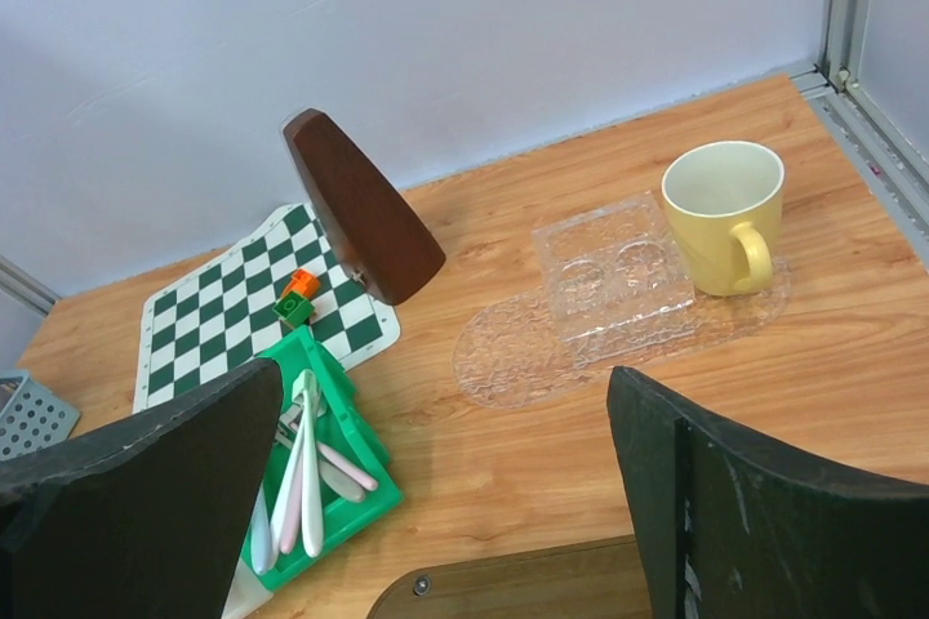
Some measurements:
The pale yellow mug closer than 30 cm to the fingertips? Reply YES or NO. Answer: NO.
